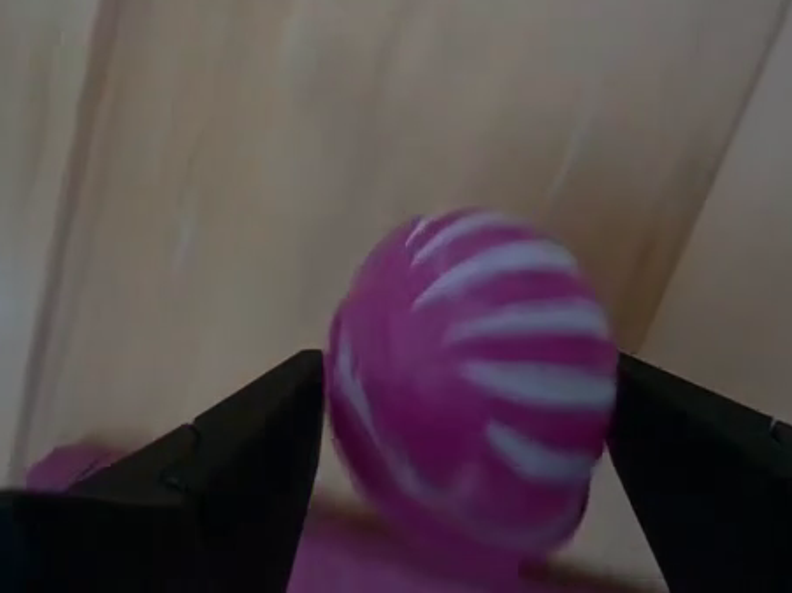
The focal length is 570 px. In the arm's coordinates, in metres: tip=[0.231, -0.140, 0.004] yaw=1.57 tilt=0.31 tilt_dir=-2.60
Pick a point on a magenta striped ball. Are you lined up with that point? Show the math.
Magenta striped ball: pixel (469, 367)
Spot straight below the gripper: (462, 381)
Offset right in the image: about 0.003 m
Offset up in the image: about 0.009 m
Image right, in the arm's axes = (cos(yaw), sin(yaw)) = (cos(1.57), sin(1.57)) = (0.001, 1.000)
Image up, in the arm's axes = (-sin(yaw), cos(yaw)) = (-1.000, 0.001)
Move = offset right * image right + offset up * image up = 0.003 * (0.001, 1.000) + 0.009 * (-1.000, 0.001) = (-0.009, 0.003) m
Target = tip + move = (0.231, -0.140) + (-0.009, 0.003) = (0.222, -0.137) m
Distance to move = sqrt((-0.009)^2 + 0.003^2) = 0.009 m
Lined up (within 0.02 m)? 0.009 < 0.02, so yes
